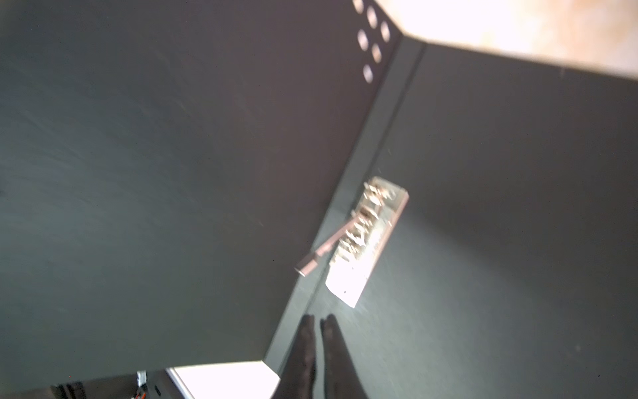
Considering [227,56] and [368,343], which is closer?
[227,56]

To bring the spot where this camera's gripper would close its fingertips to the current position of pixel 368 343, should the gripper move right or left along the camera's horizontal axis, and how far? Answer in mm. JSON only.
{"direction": "right", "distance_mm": 42}

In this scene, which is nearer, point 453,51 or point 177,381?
point 453,51

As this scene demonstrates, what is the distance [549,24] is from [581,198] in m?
0.102

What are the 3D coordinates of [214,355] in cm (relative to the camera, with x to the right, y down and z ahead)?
(-8.1, 11.6, 17.6)

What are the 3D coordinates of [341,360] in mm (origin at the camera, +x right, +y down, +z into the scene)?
(7, 45, 67)

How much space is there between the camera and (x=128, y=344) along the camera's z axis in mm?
131

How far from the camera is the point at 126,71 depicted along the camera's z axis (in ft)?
0.299

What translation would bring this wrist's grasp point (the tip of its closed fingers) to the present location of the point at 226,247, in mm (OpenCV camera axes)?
(-59, -21, 55)

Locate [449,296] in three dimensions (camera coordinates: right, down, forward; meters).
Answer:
(0.093, 0.064, 0.157)

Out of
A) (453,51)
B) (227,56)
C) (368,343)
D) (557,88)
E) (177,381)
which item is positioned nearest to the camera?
(227,56)

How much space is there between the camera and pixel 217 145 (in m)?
0.122

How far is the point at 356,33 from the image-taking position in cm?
15.3

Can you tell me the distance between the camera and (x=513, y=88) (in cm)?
14.3

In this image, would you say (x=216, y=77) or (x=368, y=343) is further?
(x=368, y=343)

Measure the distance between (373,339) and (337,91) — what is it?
181mm

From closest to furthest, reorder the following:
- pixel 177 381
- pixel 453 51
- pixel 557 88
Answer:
pixel 557 88 → pixel 453 51 → pixel 177 381

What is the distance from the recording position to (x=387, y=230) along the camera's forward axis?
17.4 cm

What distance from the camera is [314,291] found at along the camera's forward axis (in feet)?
0.660

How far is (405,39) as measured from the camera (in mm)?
171

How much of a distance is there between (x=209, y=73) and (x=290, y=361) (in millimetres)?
120

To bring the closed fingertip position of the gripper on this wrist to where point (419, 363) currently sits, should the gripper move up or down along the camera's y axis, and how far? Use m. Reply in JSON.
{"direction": "down", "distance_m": 0.062}

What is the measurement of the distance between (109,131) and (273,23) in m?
0.093

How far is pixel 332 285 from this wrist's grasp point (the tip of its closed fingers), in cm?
10.2

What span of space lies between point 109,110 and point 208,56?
0.047 m

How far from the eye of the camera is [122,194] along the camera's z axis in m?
0.105

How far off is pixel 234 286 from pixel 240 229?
4.4 centimetres
